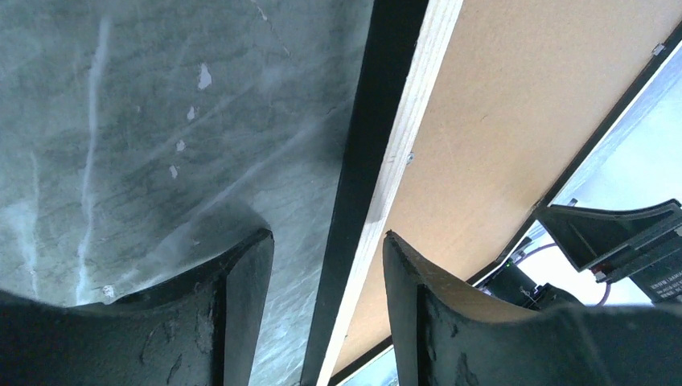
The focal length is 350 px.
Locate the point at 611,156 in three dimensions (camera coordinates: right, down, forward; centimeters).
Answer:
(51.4, -7.3, 64.9)

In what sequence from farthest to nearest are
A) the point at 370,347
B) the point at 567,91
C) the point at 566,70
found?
the point at 370,347 → the point at 567,91 → the point at 566,70

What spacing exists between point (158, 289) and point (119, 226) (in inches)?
1.34

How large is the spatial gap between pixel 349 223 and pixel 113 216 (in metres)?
0.097

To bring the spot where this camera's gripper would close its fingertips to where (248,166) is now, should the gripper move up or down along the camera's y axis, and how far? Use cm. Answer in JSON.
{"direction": "up", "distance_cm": 2.7}

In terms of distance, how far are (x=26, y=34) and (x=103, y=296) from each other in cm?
8.7

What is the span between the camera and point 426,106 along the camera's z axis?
0.145 m

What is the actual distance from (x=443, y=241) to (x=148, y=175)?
24.1cm

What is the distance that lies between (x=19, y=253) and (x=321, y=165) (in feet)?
0.317

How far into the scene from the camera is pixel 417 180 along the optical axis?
184 mm

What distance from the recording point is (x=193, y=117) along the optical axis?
95 millimetres

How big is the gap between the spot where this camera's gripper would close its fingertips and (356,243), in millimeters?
25

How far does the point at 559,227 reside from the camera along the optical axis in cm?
38.1

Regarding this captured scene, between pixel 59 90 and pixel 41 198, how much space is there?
3.0 centimetres

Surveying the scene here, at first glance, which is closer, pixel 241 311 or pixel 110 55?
pixel 110 55

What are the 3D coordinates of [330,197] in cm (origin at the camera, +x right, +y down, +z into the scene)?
(-0.5, 0.1, 16.2)

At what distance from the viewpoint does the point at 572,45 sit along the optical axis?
0.198 metres

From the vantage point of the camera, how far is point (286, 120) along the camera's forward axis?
0.116m

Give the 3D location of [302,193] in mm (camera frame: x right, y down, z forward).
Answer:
(-16, -1, 147)

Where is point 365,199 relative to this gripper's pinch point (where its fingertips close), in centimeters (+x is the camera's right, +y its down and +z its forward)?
(1.7, -1.6, 0.2)

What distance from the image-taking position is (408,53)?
4.30 inches

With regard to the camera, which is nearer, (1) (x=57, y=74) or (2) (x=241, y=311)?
(1) (x=57, y=74)

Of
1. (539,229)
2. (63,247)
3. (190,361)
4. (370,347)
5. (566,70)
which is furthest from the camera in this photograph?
(539,229)

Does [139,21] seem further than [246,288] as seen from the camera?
No

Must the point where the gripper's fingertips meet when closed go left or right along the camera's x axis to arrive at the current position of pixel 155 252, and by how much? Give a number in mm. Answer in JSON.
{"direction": "left", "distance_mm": 58}

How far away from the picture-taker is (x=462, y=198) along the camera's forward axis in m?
0.247

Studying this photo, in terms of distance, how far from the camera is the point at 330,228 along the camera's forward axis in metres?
0.180
